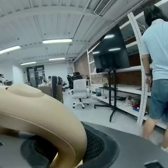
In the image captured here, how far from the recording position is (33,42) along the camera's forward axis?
8.361 feet

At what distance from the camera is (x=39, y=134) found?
0.05m

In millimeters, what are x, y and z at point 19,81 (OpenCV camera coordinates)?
(-4539, -233, 3731)

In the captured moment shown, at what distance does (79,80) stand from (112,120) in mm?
1558

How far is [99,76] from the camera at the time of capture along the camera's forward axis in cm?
335.8

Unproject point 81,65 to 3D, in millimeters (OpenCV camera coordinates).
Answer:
(-137, -1331, 5164)

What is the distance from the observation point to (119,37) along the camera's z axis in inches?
38.83

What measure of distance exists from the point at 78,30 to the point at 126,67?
8.854 feet

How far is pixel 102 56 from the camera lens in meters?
1.65

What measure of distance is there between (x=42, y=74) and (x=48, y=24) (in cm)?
344.3

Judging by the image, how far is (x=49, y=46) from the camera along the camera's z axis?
11.392 feet

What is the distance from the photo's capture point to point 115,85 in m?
1.59

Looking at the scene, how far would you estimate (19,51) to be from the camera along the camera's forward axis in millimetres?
2861

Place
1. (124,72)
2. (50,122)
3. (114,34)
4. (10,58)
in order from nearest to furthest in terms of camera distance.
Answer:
(50,122) < (114,34) < (124,72) < (10,58)

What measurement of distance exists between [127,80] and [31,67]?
5.53m

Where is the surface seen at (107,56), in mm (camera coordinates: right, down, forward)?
(522, -587, 1460)

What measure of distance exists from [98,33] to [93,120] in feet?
11.83

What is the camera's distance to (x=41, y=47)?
10.737 ft

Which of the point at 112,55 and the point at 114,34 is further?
the point at 112,55

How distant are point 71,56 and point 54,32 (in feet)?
9.24

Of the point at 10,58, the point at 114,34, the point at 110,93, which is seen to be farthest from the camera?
the point at 10,58

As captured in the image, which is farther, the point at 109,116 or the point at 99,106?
the point at 99,106
